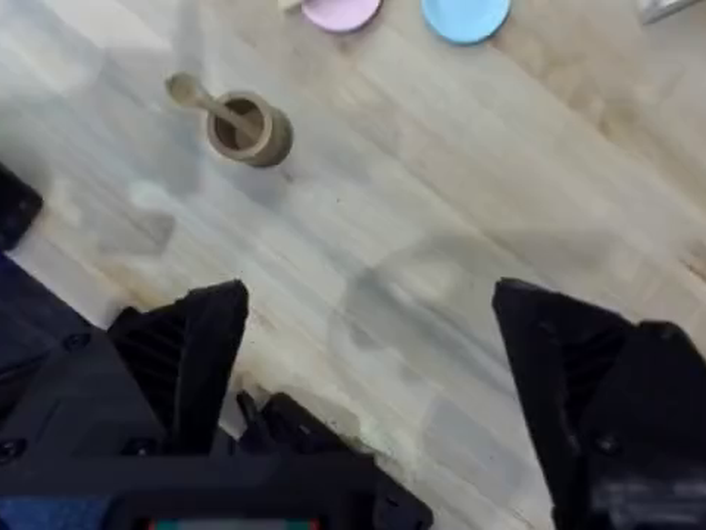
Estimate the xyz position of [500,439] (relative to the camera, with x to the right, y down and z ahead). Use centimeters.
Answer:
(14.5, 17.1, 52.5)

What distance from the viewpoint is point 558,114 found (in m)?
0.484

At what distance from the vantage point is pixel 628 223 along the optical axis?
490mm

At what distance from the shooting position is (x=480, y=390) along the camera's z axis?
522 millimetres

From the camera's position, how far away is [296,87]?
1.647ft

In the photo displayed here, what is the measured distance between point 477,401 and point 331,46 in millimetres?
364

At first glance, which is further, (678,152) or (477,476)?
(477,476)

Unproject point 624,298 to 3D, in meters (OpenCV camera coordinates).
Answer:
(0.255, 0.031, 0.499)

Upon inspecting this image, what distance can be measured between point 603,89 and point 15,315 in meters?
1.349

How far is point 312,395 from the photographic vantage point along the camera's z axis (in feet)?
1.761

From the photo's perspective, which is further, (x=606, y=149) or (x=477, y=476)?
(x=477, y=476)

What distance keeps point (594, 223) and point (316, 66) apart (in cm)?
29.6

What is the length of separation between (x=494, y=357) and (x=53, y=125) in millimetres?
482

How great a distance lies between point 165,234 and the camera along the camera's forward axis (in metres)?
0.531

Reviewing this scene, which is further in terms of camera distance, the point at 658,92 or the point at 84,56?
the point at 84,56

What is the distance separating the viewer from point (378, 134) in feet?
1.642

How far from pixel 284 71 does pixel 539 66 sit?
233 millimetres

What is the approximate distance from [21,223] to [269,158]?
0.848ft

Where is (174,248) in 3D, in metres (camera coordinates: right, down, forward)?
(-0.175, -0.017, 0.532)

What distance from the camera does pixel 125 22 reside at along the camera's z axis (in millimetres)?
508

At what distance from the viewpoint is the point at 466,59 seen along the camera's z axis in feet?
1.591
